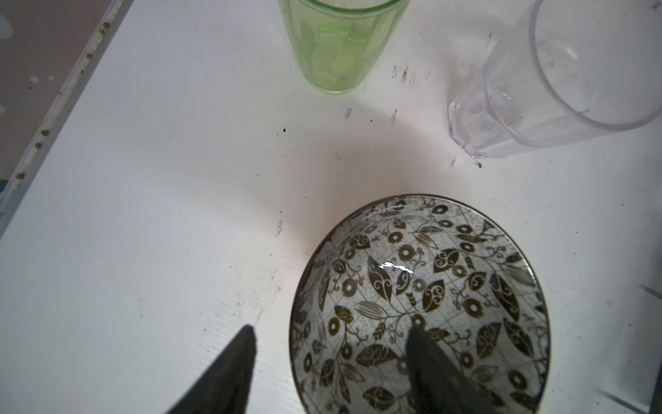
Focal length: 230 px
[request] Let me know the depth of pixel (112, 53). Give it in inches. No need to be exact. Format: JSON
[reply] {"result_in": 7}
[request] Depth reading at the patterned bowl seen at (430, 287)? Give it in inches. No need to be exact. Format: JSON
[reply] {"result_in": 7}
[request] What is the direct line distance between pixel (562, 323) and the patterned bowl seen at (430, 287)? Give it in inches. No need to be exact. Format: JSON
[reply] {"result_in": 5}
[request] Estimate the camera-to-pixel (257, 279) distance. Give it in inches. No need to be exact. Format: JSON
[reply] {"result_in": 7}
